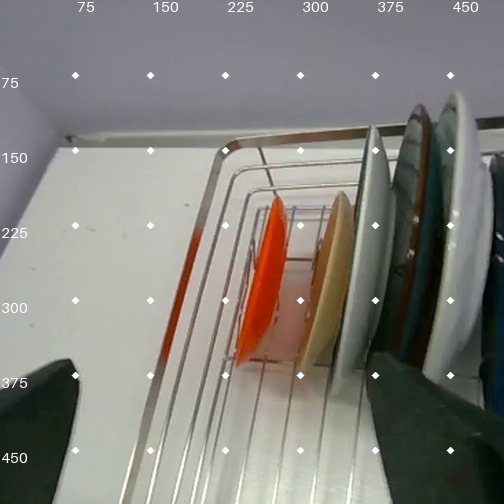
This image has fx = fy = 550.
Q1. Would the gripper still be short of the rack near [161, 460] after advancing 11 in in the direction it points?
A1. no

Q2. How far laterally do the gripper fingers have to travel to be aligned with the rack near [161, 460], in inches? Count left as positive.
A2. 2.7

